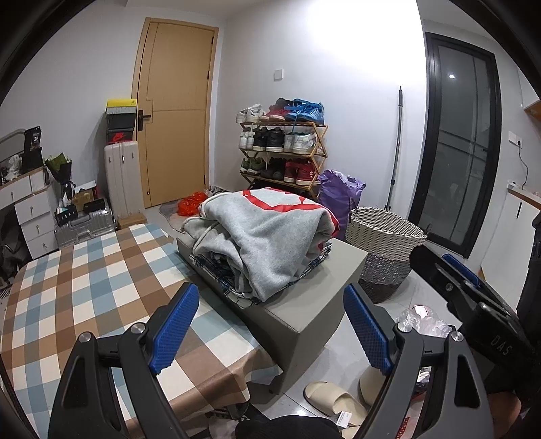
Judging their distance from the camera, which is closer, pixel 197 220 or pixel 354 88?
pixel 197 220

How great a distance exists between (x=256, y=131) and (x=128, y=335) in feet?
4.46

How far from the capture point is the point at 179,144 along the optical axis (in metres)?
1.78

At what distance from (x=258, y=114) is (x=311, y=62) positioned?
0.55 meters

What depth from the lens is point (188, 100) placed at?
1638 millimetres

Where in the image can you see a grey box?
(314, 297)

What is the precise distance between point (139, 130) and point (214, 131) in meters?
0.79

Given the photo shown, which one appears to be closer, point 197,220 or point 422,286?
point 197,220

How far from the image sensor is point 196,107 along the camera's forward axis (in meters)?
1.74

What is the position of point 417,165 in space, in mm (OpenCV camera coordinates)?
(770, -362, 878)

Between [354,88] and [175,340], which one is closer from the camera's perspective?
[175,340]

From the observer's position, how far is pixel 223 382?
0.24 metres

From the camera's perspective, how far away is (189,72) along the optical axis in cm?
149.2

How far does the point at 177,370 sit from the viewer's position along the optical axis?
0.23 metres

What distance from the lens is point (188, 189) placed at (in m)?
2.07

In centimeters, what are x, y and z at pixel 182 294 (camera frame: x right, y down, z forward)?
(-4.4, 3.0, 9.6)

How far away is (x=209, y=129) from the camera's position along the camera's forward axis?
1.93 m

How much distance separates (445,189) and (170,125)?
2321 millimetres
